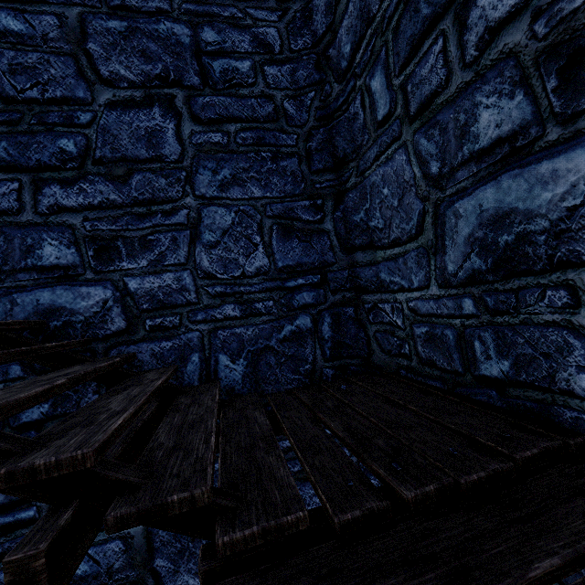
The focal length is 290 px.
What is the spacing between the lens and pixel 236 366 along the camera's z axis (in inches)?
119

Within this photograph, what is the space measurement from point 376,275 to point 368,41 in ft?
6.93

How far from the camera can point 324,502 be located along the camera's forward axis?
122 cm

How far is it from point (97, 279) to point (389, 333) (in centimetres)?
291

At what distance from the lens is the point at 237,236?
314 centimetres

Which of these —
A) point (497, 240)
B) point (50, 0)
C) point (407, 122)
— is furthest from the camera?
point (50, 0)

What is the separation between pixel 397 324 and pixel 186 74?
11.3 feet

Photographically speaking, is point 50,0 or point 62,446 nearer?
point 62,446

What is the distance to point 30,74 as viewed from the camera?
2.83 metres

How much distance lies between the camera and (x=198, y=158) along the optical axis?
10.2ft

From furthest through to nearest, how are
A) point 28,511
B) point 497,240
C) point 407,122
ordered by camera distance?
point 28,511 → point 407,122 → point 497,240

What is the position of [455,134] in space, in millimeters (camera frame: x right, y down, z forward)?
(1040, -1005, 1864)

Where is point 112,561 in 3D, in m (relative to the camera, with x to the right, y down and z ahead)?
(-1.63, 2.44, 2.65)

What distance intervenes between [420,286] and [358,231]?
1.04m

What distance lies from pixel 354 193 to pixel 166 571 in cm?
414

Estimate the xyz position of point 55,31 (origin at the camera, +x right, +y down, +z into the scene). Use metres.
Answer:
(-2.36, -2.60, 2.91)

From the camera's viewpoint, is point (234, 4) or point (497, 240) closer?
point (497, 240)

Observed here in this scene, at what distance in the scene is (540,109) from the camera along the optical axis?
139cm

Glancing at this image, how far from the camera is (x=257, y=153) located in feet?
10.7

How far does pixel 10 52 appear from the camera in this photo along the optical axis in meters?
2.80

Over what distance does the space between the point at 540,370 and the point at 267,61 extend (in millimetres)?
3942

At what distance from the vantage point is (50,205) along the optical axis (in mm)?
2773

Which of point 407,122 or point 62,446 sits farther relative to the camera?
point 407,122
